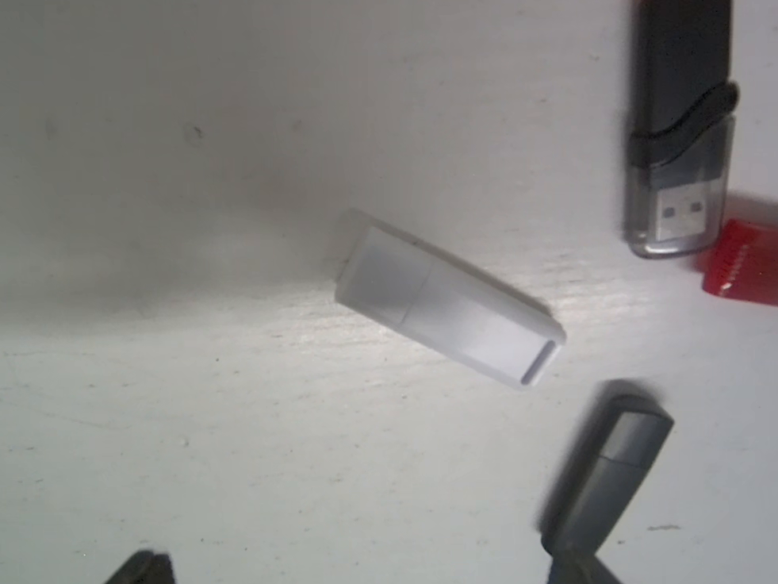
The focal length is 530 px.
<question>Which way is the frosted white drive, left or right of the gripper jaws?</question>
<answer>right</answer>
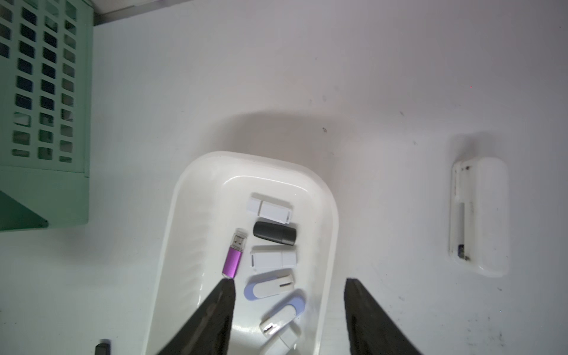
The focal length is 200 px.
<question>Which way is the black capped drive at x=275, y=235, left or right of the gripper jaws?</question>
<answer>left</answer>
